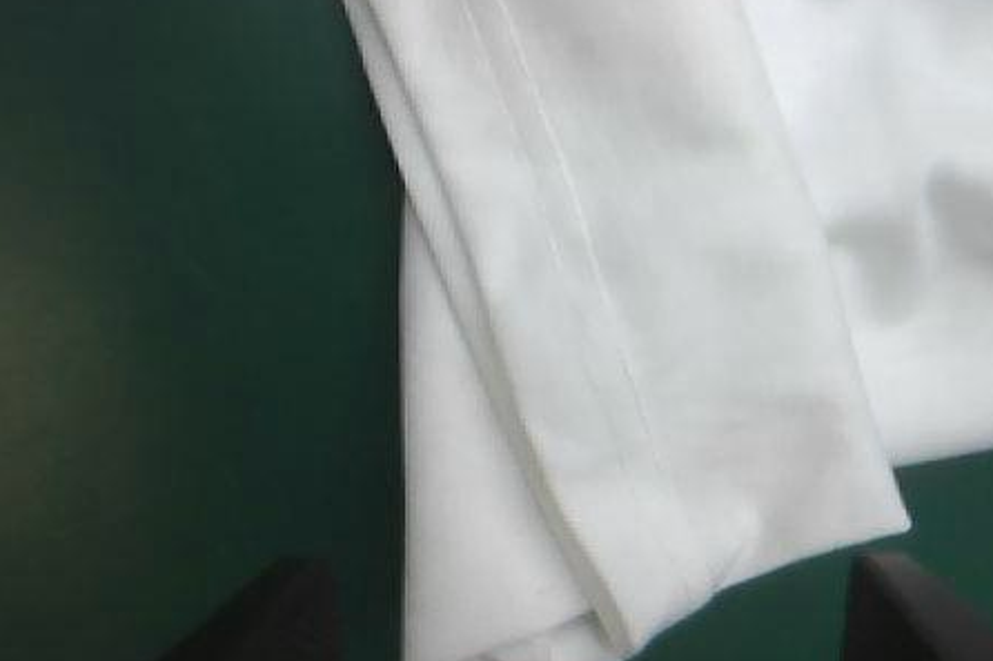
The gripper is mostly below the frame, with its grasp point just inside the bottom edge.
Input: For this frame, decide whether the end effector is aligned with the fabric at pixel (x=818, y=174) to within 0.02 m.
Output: no
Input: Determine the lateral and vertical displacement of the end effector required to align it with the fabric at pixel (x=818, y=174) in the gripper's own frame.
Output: right: 0.042 m, up: 0.029 m
